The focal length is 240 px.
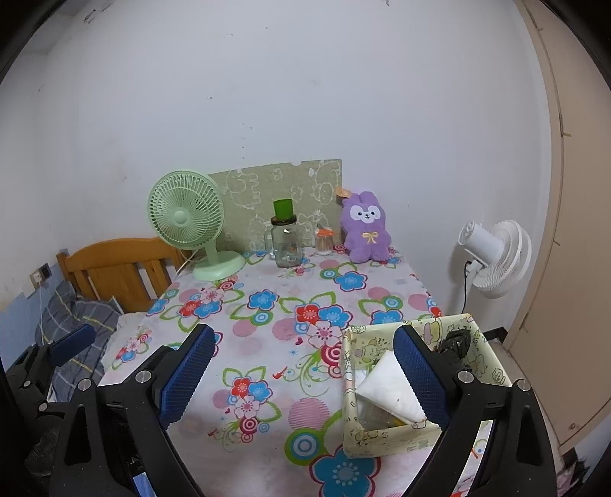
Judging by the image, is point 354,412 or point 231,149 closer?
point 354,412

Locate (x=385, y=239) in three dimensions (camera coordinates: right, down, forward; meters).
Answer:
(0.236, -0.065, 0.651)

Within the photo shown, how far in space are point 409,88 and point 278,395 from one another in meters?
0.89

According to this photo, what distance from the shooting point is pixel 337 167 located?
2.265 feet

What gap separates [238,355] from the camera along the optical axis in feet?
1.30

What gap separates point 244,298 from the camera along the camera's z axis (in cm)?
55.9

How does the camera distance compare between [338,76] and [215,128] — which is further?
[215,128]

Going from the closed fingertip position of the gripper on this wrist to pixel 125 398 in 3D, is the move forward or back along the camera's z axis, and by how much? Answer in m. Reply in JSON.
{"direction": "back", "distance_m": 0.077}

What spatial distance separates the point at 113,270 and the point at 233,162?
2.456 ft

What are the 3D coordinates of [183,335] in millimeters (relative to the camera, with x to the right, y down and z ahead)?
(-260, 159, 448)

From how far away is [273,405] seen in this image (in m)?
0.30

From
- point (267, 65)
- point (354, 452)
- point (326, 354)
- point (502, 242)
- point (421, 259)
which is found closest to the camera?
point (354, 452)

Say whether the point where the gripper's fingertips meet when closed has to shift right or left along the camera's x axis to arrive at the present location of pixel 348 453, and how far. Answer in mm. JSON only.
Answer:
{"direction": "right", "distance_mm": 49}

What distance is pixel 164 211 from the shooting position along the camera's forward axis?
511mm

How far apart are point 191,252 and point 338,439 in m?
0.78

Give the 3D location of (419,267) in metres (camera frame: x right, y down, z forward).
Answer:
(0.454, 0.022, 0.844)

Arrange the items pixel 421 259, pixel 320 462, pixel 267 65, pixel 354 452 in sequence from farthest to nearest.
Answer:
pixel 421 259 > pixel 267 65 > pixel 320 462 > pixel 354 452

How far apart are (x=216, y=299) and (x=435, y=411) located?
57.0 cm

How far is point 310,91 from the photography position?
0.58 meters

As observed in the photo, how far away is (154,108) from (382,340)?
0.94 metres

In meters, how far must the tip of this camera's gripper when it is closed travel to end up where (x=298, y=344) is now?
0.30

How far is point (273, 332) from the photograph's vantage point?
44.4 cm

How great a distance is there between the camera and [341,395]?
1.011ft

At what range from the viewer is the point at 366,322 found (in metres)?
0.44

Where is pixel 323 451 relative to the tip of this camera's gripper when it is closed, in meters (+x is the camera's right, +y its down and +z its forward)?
(0.024, 0.205, 0.099)

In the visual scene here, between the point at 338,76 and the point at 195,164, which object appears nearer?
the point at 338,76

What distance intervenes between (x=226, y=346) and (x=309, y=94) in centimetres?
71.3
